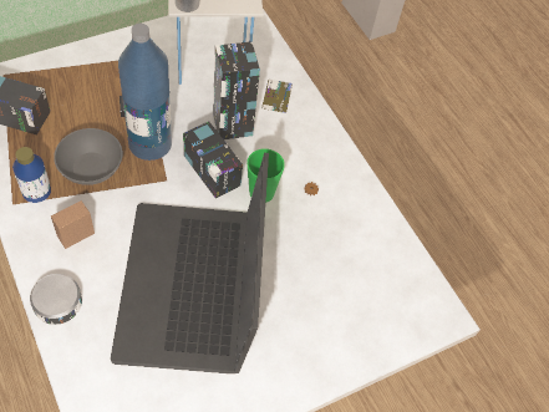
- Roughly how far is the bottle at column 146, row 96 from the card at column 276, row 96 in the actual scene?
(A) 0.6 m
(B) 0.4 m
- B
- Roughly how far is the cup at column 273, row 171 from the box at column 10, row 102 in the actual scene?
(A) 1.0 m
(B) 0.5 m
- B
- Roughly how far is pixel column 374, row 189 from pixel column 276, row 85 in the actual scene? No need to be exact.
- 0.3 m
- Roughly how far is pixel column 220, row 166 from pixel column 20, row 37 in the actual scene?
(A) 0.5 m
(B) 0.9 m
- B
- Roughly how far is pixel column 147, row 305 from pixel column 519, row 369 in the actual scene?
(A) 1.3 m
(B) 2.6 m
(C) 0.6 m
(D) 0.3 m
- A
